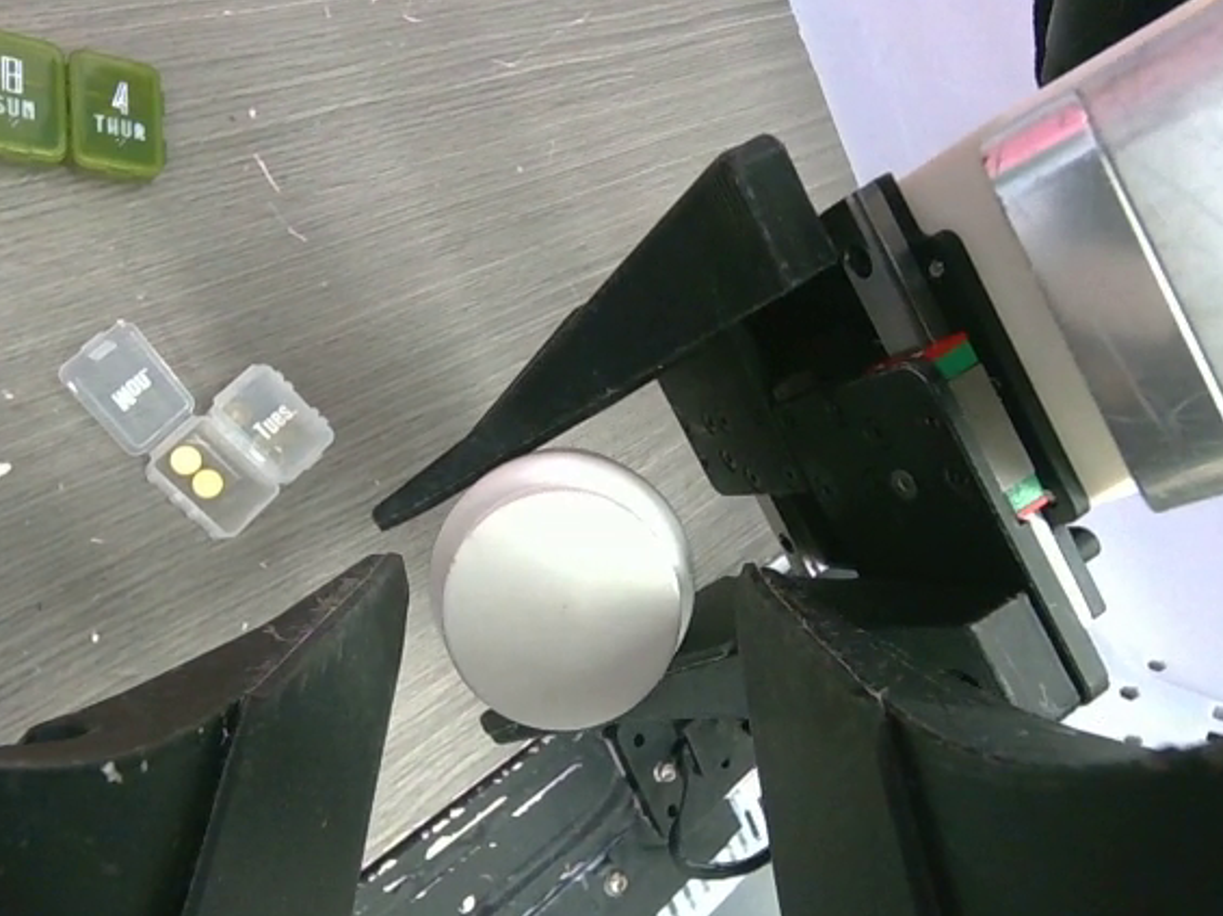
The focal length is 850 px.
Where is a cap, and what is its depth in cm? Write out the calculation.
Pixel: (563, 587)
Opposite edges: (562, 451), (562, 730)
Apparent size = 730 - 451 = 279 px
Physical size: about 4.5 cm
Depth = focal length * physical size / apparent size = 850 * 4.5 / 279 = 13.7 cm
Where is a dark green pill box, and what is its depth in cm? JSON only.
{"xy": [55, 100], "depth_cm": 27.8}
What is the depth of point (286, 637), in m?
0.102
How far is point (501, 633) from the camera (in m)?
0.135
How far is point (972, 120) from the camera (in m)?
0.523
